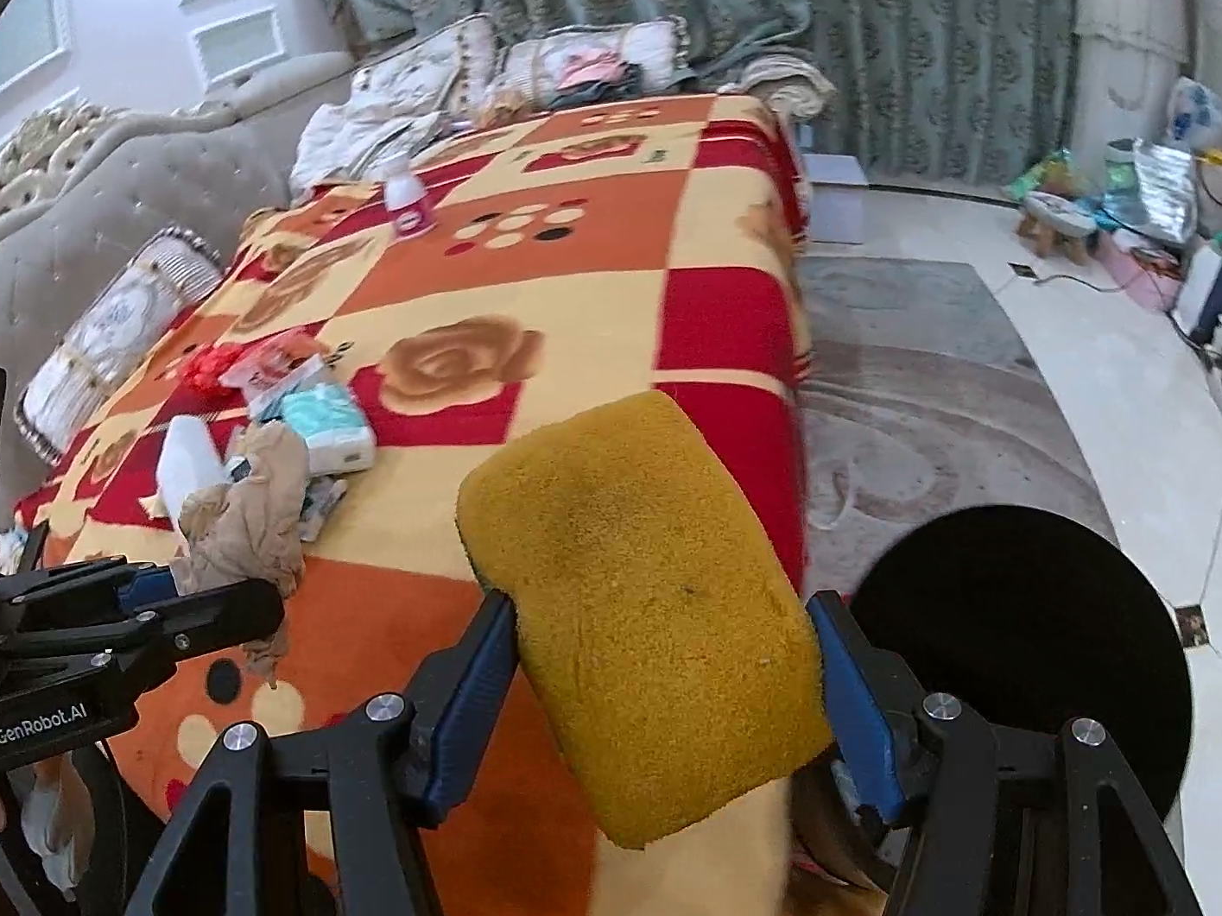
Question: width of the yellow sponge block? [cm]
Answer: 5.6

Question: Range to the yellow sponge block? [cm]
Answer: 10.1

